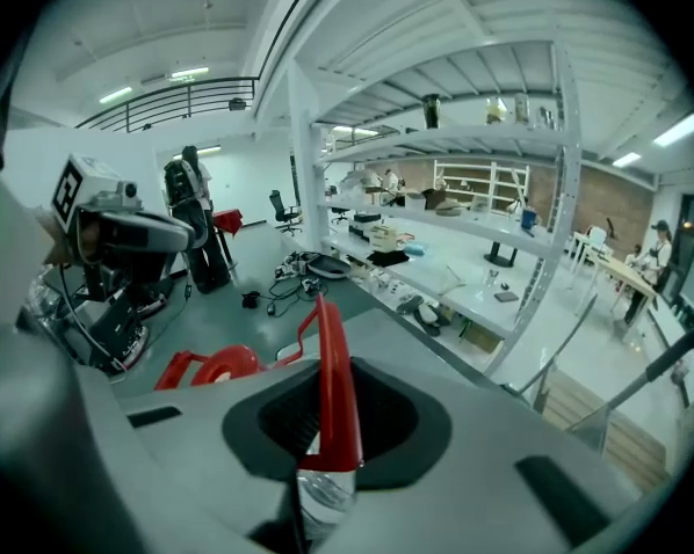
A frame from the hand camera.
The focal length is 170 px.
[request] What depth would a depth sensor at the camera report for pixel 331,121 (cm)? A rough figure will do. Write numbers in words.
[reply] One hundred forty-one centimetres
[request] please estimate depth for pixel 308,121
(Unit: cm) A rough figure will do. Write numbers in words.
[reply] One hundred forty-two centimetres
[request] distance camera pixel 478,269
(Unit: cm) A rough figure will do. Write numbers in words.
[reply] One hundred sixteen centimetres
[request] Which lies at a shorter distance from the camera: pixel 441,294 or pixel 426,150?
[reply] Pixel 441,294
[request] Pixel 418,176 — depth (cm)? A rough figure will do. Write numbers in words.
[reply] Five hundred eighty-four centimetres
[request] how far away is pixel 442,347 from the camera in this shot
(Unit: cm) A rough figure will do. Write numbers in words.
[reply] Ninety-seven centimetres
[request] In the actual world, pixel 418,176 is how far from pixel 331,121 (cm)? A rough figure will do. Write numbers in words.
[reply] Five hundred seventy-two centimetres
